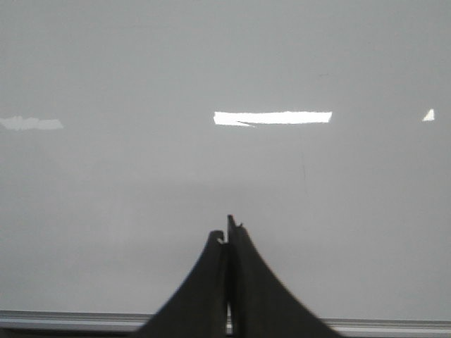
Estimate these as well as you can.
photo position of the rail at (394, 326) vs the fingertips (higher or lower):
lower
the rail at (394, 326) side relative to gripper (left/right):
right
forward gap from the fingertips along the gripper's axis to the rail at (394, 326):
17.0 cm
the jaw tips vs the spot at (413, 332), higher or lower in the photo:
higher
